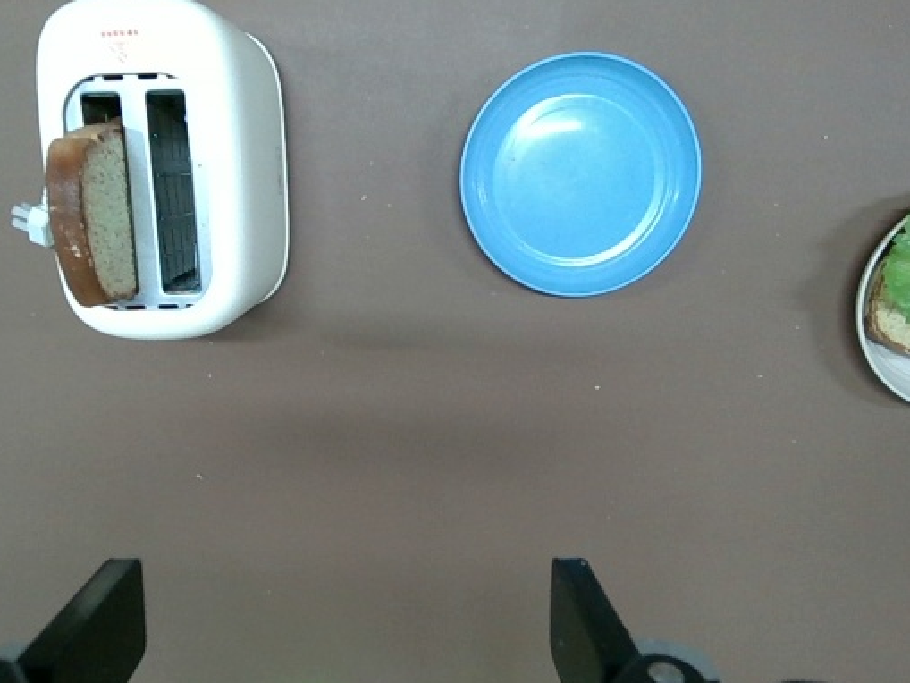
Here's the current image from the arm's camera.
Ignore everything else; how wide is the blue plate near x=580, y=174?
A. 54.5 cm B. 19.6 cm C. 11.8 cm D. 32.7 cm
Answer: B.
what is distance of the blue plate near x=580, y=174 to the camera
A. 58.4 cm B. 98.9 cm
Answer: A.
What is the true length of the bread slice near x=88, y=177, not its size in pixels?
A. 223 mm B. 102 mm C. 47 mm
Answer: B.
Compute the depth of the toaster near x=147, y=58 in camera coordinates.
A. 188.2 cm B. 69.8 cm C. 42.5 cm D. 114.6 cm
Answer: C.
